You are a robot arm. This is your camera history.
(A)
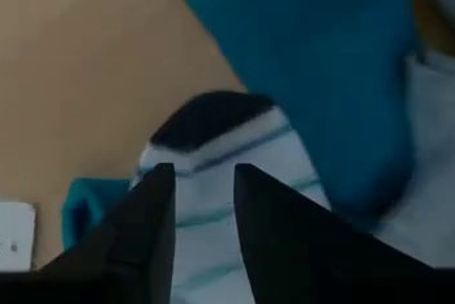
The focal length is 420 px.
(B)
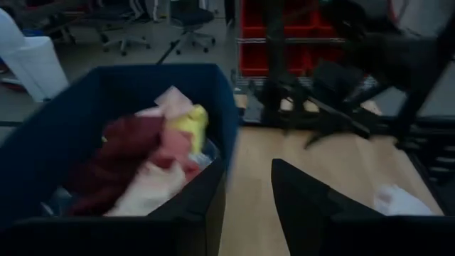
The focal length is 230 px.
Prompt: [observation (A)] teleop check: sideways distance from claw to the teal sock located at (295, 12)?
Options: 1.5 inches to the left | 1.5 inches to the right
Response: 1.5 inches to the right

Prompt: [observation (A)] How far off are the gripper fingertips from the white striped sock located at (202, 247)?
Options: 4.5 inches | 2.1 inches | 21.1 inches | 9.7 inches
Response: 2.1 inches

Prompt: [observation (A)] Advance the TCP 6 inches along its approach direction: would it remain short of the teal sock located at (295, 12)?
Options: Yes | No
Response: No

